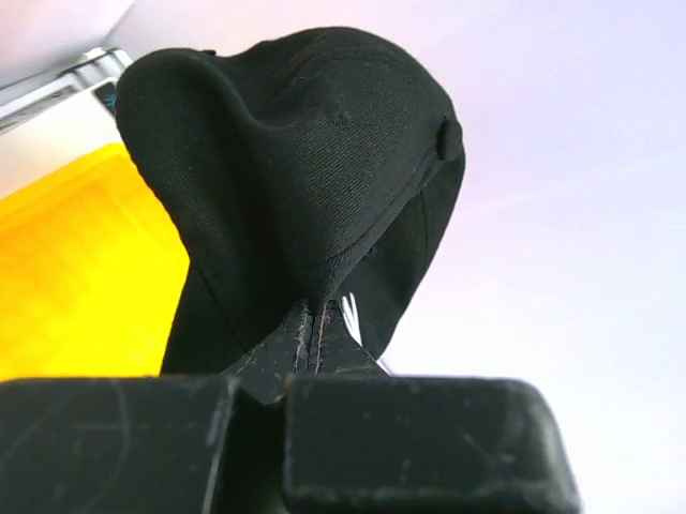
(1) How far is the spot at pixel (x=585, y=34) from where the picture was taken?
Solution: 0.318m
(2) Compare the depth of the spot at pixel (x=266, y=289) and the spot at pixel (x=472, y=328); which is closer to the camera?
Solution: The spot at pixel (x=266, y=289)
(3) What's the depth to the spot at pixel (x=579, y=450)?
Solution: 0.700m
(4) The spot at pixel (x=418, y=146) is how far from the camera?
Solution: 0.159m
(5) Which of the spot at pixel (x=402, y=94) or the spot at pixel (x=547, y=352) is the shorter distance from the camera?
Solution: The spot at pixel (x=402, y=94)
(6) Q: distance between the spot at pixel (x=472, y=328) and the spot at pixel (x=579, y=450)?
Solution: 0.323m
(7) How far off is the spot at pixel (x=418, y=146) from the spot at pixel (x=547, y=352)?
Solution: 0.520m
